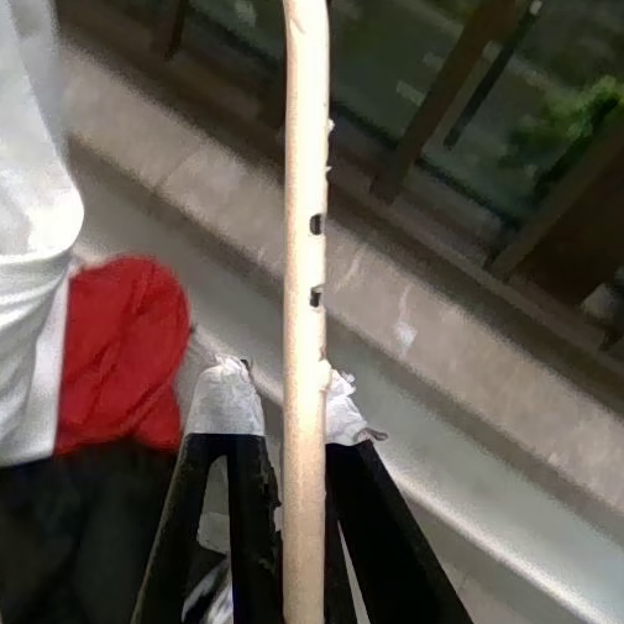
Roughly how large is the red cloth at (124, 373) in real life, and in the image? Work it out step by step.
Actual span: about 13.8 cm
Opposite edges: (120, 440), (132, 256)
Span in pixels = sqrt((132 - 120)^2 + (440 - 256)^2) = 184 px
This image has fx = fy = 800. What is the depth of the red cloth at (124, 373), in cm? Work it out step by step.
Distance = focal length * actual span / span in pixels = 800 * 13.8 / 184 = 60.0 cm
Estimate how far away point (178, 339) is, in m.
0.61
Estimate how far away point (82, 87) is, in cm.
81.0
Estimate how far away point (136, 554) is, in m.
0.54
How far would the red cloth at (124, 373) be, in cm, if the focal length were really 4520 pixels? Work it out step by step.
Distance = focal length * actual span / span in pixels = 4520 * 13.8 / 184 = 339.0 cm
